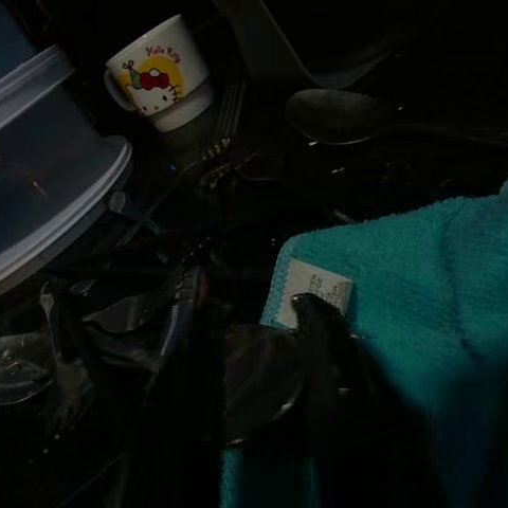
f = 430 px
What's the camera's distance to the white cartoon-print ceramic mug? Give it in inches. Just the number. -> 15.7
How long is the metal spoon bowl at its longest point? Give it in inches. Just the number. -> 2.4
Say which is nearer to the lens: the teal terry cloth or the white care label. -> teal terry cloth
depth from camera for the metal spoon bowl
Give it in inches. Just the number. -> 9.5
